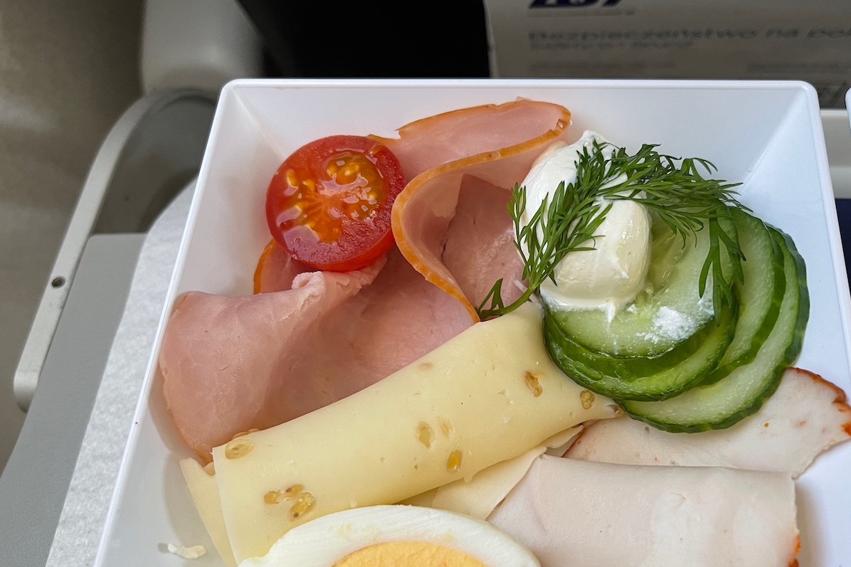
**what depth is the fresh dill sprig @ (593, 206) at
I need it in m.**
0.162m

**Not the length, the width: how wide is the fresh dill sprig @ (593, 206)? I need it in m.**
0.035m

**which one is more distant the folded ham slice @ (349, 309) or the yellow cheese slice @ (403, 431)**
the folded ham slice

